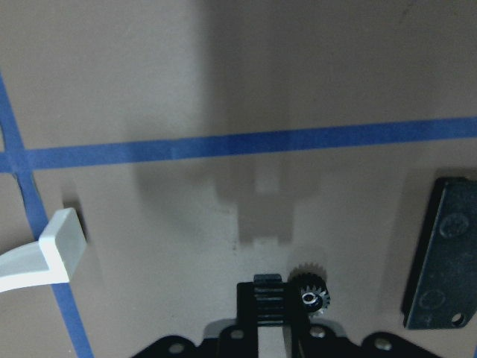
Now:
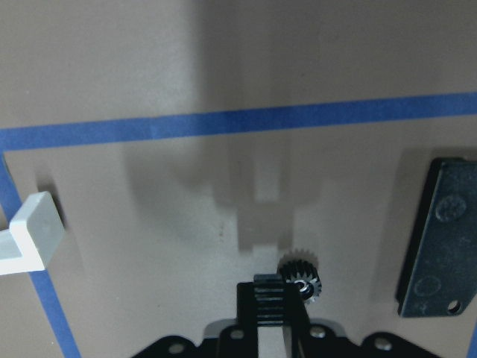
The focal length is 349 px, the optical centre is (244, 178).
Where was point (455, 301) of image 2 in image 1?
[459, 314]
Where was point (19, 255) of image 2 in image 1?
[47, 268]
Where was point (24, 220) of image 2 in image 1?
[52, 235]
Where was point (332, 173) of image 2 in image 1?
[341, 191]
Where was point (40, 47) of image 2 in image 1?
[71, 75]
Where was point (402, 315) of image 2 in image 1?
[407, 327]
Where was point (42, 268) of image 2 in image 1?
[67, 280]
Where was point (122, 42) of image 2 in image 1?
[147, 70]
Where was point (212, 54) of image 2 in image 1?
[230, 81]
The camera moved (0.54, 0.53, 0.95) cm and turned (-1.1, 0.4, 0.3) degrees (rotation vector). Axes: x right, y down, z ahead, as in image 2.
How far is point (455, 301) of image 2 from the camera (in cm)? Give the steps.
Same point in image 1: (459, 314)
Lens distortion: small
With the camera's turn undone = (459, 314) rotated by (1.1, -0.4, -0.3) degrees = (455, 305)
Parallax in y = 305 - 301 = 4 px, too small to triangulate
Depth by eye ≈ 19.1 cm
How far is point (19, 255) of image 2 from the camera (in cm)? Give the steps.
Same point in image 1: (47, 268)
Lens distortion: small
With the camera's turn undone = (47, 268) rotated by (1.1, -0.4, -0.3) degrees = (45, 262)
Parallax in x = 45 - 19 = 26 px
Pixels from centre = 45 - 244 = -199 px
Depth = (focal length * move right - pixels from centre * move ahead) / parallax = (349 * 0.54 - (-199) * 0.95) / 26 = (188.46 - (-189.05)) / 26 = 377.51 / 26 = 14.5 cm
